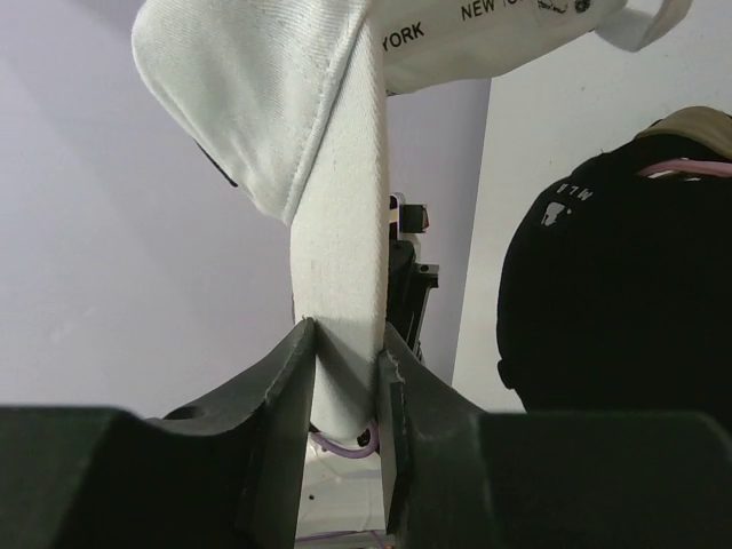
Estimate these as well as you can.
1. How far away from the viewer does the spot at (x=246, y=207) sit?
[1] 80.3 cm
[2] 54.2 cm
[1]
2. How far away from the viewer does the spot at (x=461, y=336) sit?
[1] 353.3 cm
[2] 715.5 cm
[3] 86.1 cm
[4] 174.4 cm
[3]
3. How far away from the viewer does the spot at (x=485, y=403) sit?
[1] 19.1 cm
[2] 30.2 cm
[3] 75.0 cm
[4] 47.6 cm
[3]
